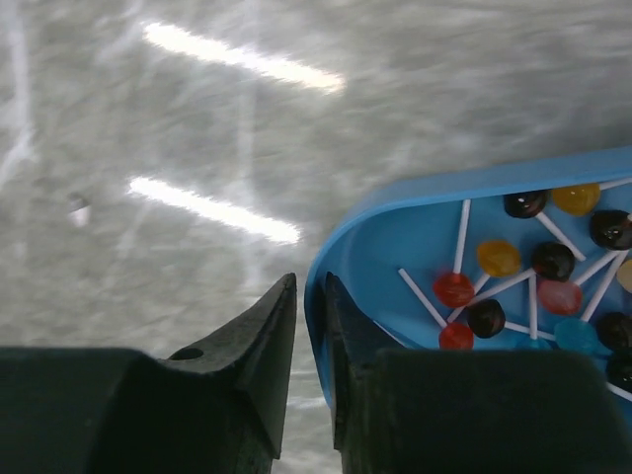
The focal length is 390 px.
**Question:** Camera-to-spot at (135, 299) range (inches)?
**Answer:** Maybe 7.9 in.

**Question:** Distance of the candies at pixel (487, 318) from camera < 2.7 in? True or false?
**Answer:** false

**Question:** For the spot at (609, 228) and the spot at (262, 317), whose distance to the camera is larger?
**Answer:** The spot at (609, 228), I'd say.

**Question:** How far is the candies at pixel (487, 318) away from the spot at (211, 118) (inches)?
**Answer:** It's about 5.4 in.

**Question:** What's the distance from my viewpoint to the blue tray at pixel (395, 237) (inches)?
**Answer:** Roughly 6.1 in from the viewpoint.

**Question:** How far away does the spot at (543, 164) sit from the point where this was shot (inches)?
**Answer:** That's 5.2 in.

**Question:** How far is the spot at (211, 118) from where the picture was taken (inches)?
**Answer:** About 6.3 in.

